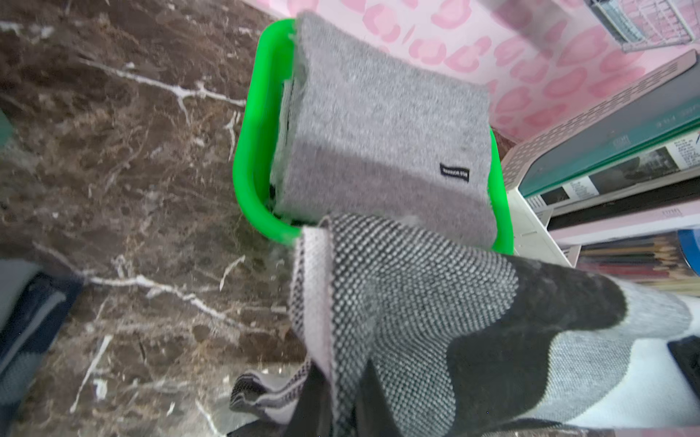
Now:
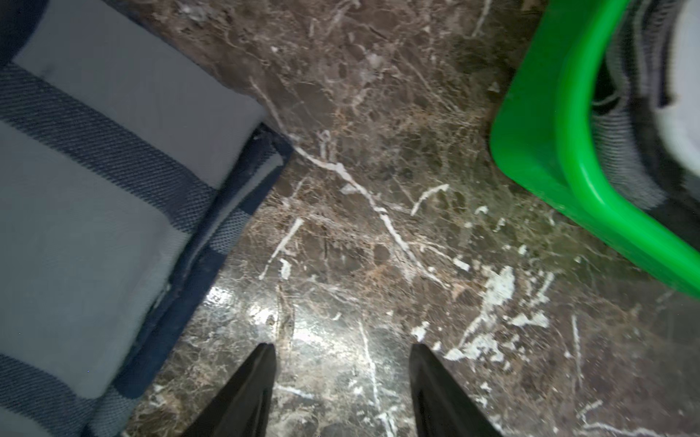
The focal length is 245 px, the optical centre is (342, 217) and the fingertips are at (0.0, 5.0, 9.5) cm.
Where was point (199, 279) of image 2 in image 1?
out of view
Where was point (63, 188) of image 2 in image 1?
out of view
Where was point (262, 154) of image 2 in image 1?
[39, 298]
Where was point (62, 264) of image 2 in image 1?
out of view
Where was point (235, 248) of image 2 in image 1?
[35, 392]
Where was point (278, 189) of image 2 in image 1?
[78, 319]
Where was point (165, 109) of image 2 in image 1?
out of view
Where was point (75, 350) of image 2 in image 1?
out of view
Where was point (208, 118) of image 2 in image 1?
out of view
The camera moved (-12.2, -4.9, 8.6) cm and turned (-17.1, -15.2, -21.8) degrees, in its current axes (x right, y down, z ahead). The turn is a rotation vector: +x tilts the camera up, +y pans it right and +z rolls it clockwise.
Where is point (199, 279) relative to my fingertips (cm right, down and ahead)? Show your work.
Match in image 1: out of view, so can't triangulate
Estimated depth ≈ 16.3 cm
Right of the camera ≈ -9.5 cm
Down from the camera ≈ 3.9 cm
Offset = (right, down, depth) - fingertips = (-9.5, 3.9, 16.3) - (0.0, 5.0, 9.5) = (-9.5, -1.1, 6.8) cm
If I closed now, would that point be between the fingertips? no
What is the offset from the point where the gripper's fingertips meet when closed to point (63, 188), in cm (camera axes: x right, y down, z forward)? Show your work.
Match in image 1: out of view, so can't triangulate
Estimated depth ≈ 14.0 cm
Right of the camera = (x - centre x) × depth / focal length = (63 - 342) × 14.0 / 245 = -15.9 cm
Down from the camera = (y - centre y) × depth / focal length = (188 - 217) × 14.0 / 245 = -1.7 cm
Offset = (right, down, depth) - fingertips = (-15.9, -1.7, 14.0) - (0.0, 5.0, 9.5) = (-15.9, -6.7, 4.5) cm
If I closed now, would that point be between the fingertips? no
